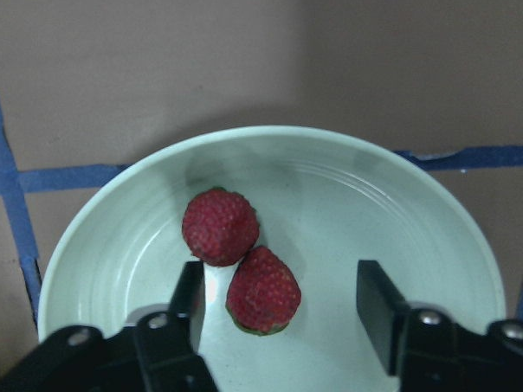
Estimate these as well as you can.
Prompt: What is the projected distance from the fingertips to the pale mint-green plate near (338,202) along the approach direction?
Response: Approximately 3.4 centimetres.

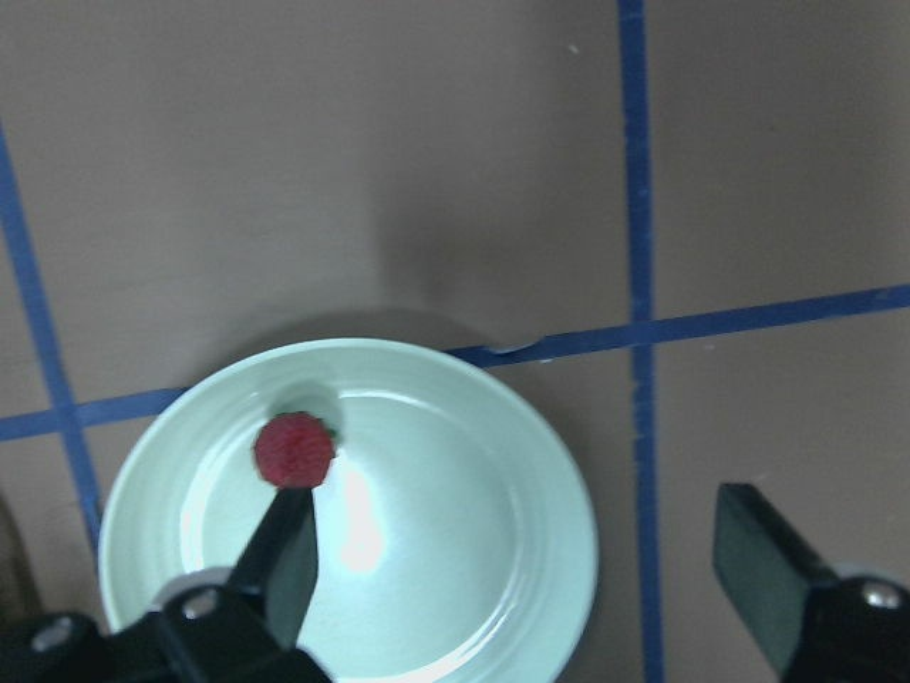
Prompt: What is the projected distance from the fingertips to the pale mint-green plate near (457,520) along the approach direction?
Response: Approximately 11.3 centimetres.

